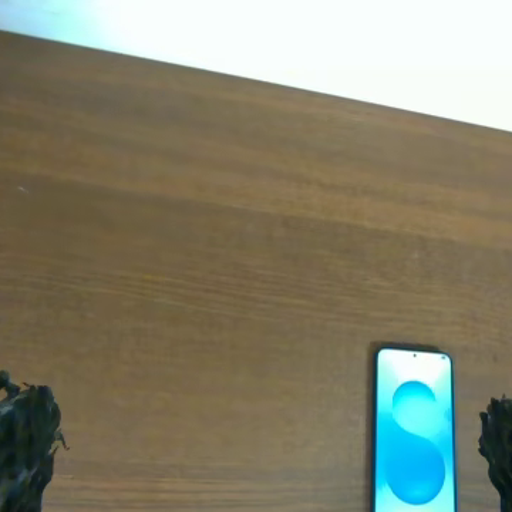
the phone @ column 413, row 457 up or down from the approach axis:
down
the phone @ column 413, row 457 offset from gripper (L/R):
right: 11.9 centimetres
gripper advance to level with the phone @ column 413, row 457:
21.8 centimetres
